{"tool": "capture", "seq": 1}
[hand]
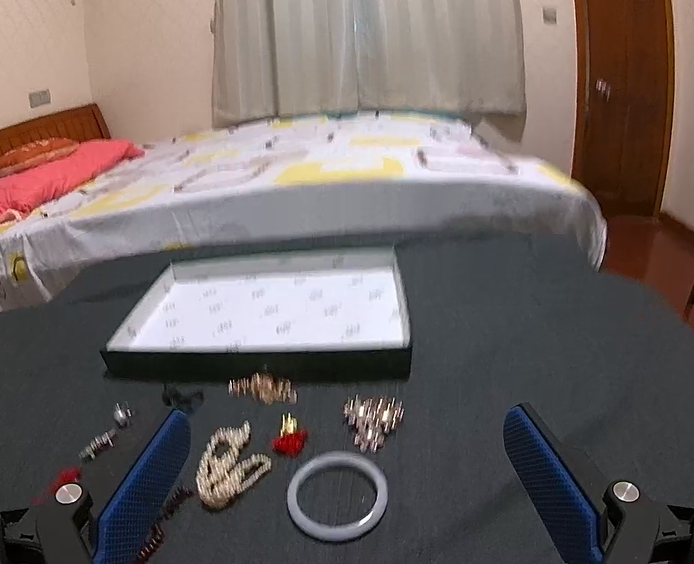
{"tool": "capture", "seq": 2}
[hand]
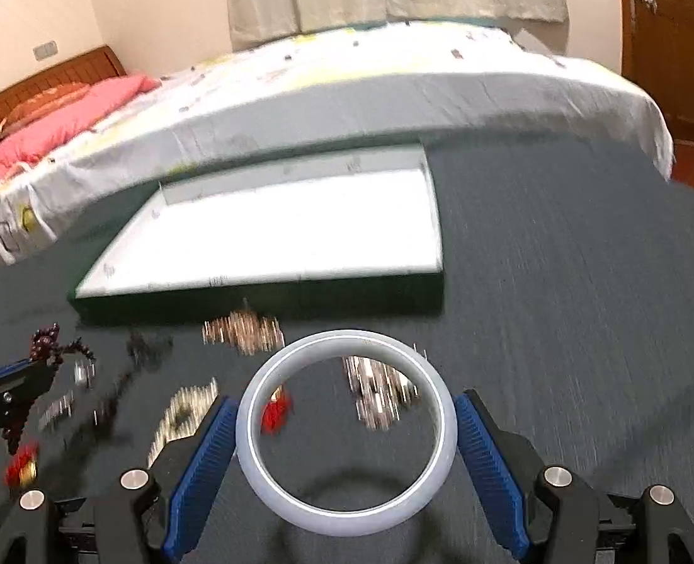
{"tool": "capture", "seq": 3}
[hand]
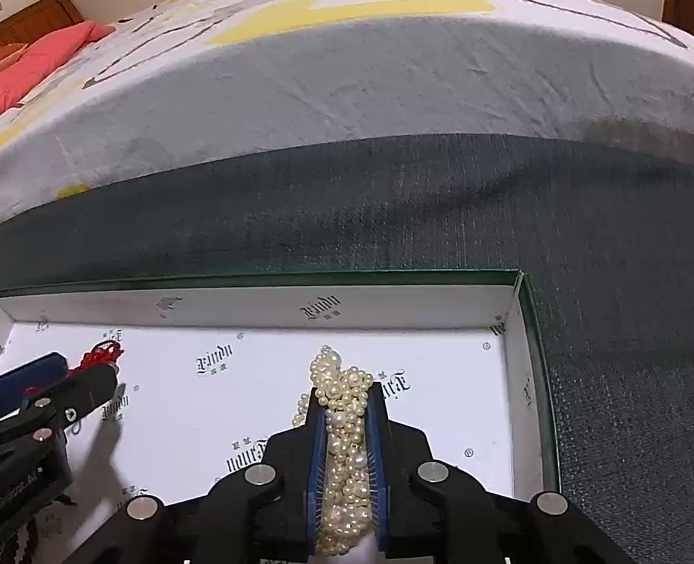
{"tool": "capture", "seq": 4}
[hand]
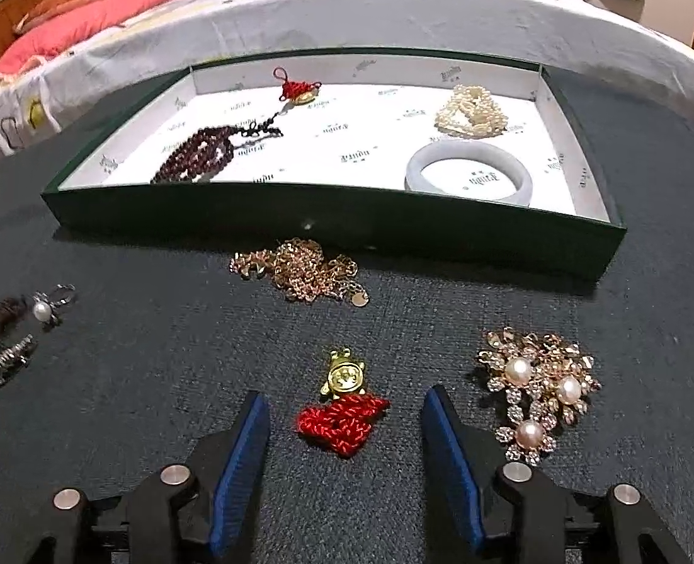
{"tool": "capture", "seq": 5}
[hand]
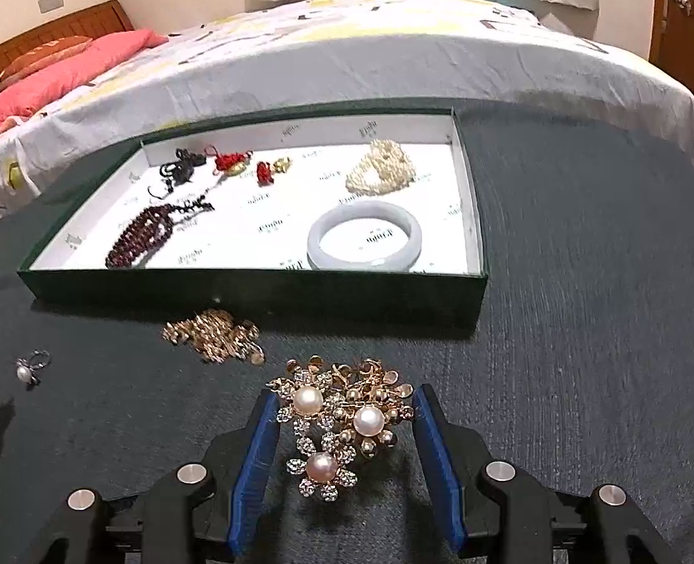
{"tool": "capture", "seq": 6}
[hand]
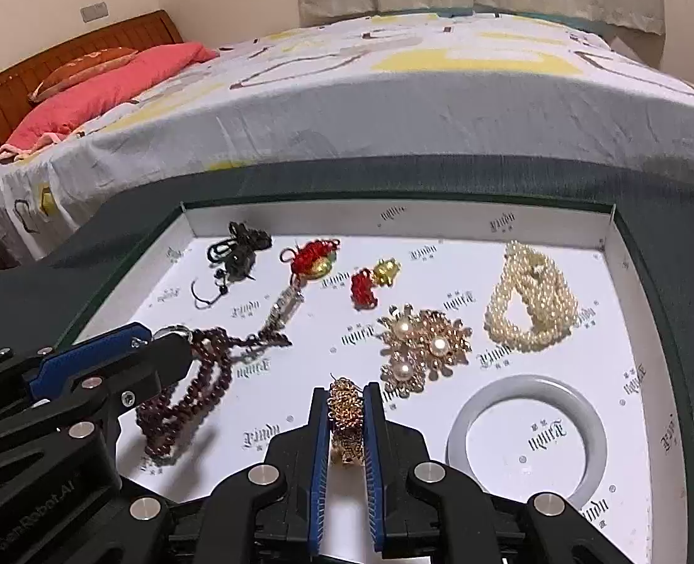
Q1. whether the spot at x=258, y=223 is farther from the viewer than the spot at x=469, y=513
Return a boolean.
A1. True

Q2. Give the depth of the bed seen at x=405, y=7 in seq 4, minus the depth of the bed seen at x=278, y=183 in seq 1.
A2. -31.7 centimeters.

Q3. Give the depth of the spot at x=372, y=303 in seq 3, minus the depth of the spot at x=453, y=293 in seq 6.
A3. -6.7 centimeters.

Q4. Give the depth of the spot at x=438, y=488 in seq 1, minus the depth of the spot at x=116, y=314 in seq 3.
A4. 5.9 centimeters.

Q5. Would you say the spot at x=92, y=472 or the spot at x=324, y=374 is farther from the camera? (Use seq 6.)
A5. The spot at x=324, y=374.

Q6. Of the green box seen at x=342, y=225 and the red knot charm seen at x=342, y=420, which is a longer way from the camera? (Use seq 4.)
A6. The green box.

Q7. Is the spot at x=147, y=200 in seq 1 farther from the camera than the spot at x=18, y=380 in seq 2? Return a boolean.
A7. True

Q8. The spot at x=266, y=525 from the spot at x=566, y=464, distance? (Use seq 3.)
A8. 11.3 centimeters.

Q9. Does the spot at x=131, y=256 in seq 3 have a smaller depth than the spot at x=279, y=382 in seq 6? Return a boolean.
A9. False

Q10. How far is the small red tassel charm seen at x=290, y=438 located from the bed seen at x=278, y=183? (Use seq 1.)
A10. 53.7 centimeters.

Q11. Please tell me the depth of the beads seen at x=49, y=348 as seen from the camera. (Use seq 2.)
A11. 17.3 centimeters.

